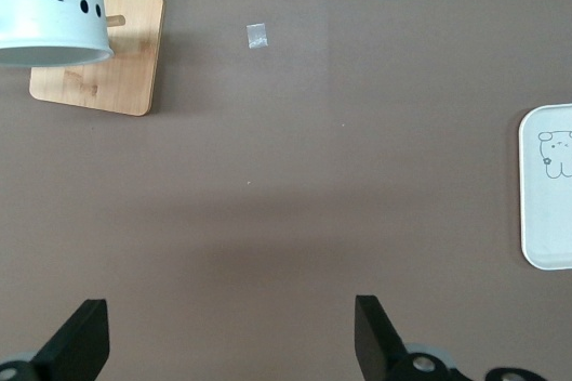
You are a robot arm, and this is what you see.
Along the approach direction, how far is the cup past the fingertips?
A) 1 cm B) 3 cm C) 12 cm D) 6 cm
C
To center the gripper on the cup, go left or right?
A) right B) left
B
